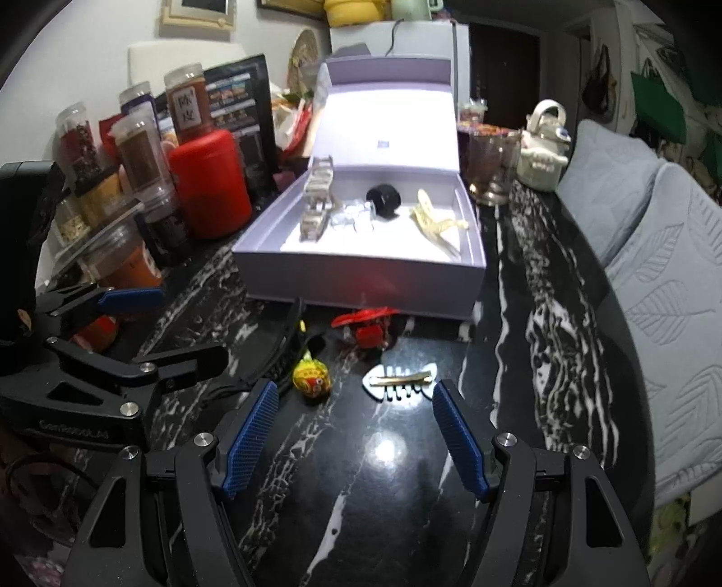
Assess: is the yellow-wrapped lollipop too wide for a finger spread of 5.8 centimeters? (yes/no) no
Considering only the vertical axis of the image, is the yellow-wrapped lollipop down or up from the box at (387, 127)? down
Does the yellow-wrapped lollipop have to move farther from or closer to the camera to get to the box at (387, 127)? farther
